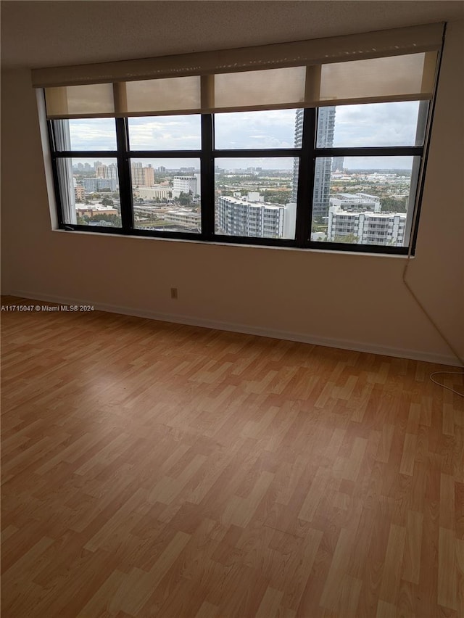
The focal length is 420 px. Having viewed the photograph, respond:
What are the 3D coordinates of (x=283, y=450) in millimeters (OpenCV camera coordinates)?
(299, 817, 2443)

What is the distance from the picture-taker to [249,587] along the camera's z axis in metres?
1.61

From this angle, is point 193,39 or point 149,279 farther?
point 149,279

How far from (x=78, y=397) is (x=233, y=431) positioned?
3.79 ft

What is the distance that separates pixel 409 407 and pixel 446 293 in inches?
43.3

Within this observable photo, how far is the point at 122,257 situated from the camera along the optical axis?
15.3ft

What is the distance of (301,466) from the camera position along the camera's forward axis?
91.1 inches

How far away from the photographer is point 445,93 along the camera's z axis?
3109mm

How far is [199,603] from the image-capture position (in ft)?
5.09

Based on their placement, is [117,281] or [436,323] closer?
[436,323]

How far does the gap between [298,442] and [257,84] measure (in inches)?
116

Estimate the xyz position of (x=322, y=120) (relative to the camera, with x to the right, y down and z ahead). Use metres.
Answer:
(0.78, -1.61, 3.62)

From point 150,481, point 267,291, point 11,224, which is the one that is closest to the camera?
point 150,481

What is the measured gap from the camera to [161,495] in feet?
6.82

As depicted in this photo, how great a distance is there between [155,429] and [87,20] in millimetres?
2843

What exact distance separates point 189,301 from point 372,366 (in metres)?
1.94

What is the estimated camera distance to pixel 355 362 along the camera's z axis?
11.9 feet

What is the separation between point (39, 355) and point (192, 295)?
156cm

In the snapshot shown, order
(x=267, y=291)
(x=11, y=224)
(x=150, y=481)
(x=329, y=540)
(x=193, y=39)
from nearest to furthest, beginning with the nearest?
(x=329, y=540) → (x=150, y=481) → (x=193, y=39) → (x=267, y=291) → (x=11, y=224)

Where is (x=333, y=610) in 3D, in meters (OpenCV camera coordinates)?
(0.37, 1.09, 1.54)

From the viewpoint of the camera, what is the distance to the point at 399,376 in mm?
3363

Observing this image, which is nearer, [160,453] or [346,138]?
[160,453]

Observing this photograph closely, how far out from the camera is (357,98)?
11.0 feet
